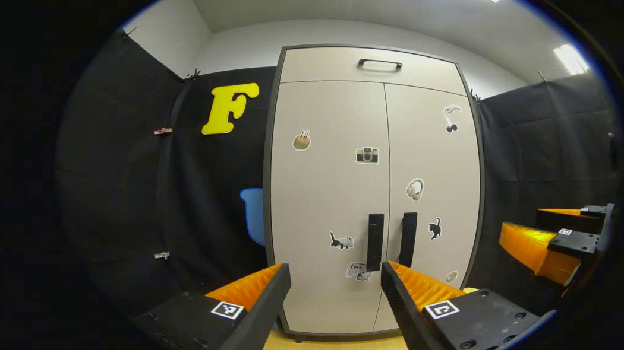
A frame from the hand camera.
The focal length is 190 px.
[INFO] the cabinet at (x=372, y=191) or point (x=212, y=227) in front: The cabinet at (x=372, y=191).
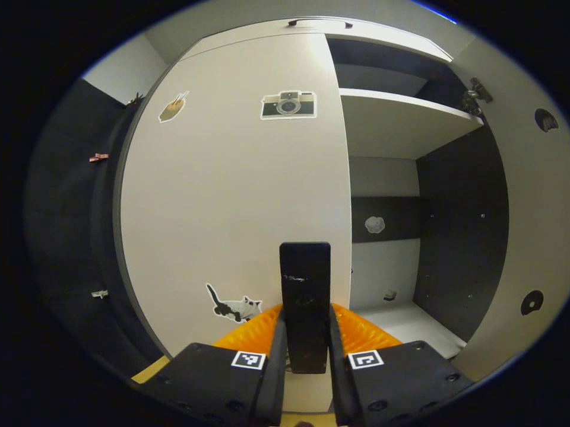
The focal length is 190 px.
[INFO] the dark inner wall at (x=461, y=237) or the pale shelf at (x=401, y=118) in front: The pale shelf.
